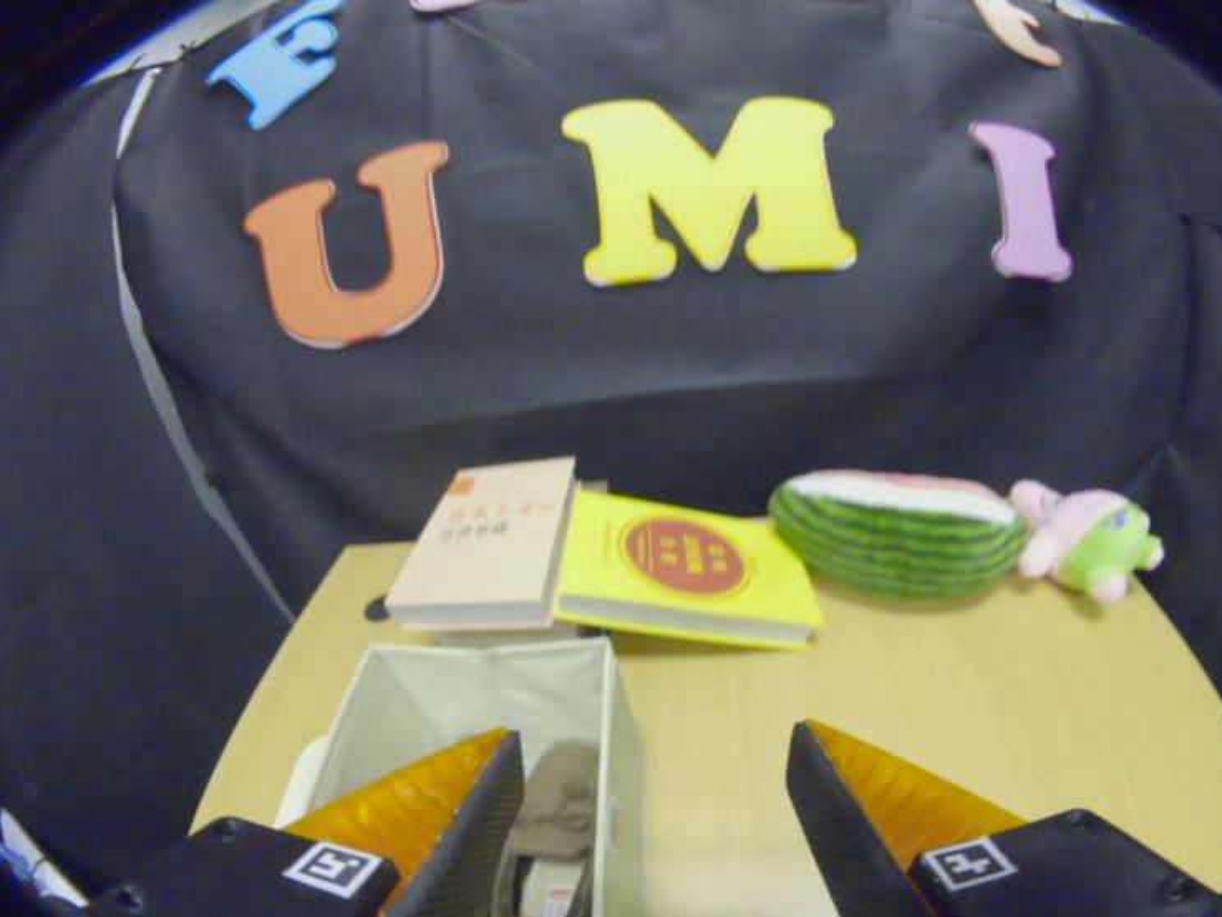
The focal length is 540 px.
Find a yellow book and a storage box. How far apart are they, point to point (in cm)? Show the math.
Yellow book: pixel (680, 572), depth ≈ 54.4 cm
Storage box: pixel (430, 693), depth ≈ 39.9 cm
Gap in the image plane ≈ 23.3 cm
Depth gap = 54.4 - 39.9 = 14.5 cm
Straight-line distance = √(gap in the image plane² + depth gap²) = √(23.3² + 14.5²) = 27.4 cm
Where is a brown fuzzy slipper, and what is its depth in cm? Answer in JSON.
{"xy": [541, 887], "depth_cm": 33.9}
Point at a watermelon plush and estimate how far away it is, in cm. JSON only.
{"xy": [902, 536], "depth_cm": 51.2}
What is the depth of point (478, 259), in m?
0.602
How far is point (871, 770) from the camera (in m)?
0.114
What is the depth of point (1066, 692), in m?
0.429
